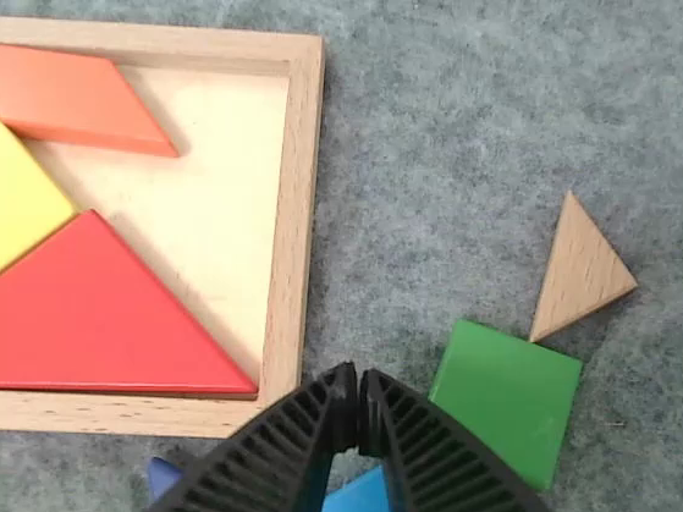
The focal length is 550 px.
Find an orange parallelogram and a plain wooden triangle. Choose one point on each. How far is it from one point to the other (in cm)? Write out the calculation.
Orange parallelogram: at (77, 103), depth ≈ 16.3 cm
Plain wooden triangle: at (578, 270), depth ≈ 16.1 cm
Gap across the image ≈ 15.4 cm
Depth gap = 16.3 − 16.1 = 0.2 cm
Total distance = √(gap across the image² + depth gap²) = √(15.4² + 0.2²) = 15.4 cm
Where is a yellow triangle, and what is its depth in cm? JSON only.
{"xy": [22, 202], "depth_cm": 15.4}
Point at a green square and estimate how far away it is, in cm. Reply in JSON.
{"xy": [510, 396], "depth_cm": 14.6}
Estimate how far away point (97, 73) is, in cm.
16.6
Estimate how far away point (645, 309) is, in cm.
16.4
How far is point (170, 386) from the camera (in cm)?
14.5
